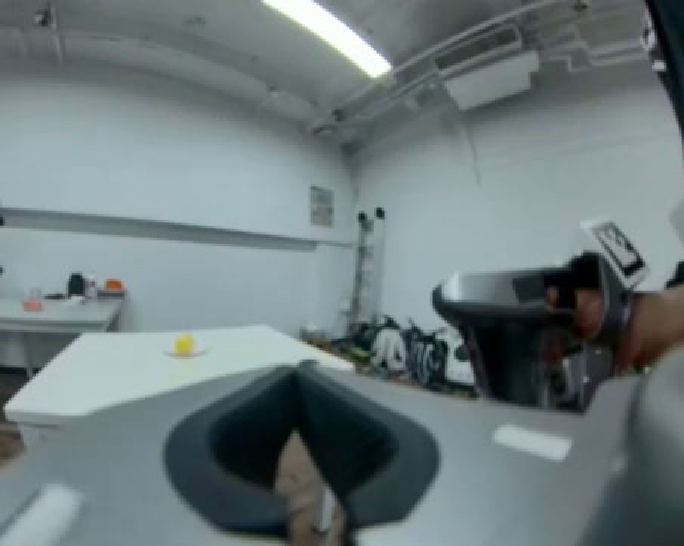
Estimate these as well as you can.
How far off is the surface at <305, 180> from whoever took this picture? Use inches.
110.9
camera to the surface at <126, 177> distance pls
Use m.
1.310
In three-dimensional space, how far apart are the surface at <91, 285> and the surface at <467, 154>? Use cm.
395.1
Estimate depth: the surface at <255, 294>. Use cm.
242.6
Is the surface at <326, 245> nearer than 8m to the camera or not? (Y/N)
Y
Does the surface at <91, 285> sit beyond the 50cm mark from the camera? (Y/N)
Y
